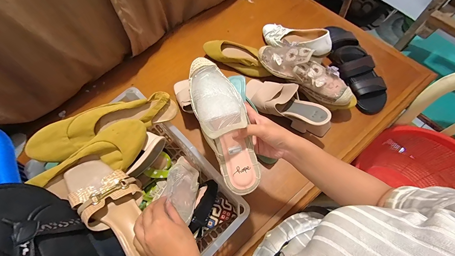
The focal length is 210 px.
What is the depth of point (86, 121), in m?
0.434
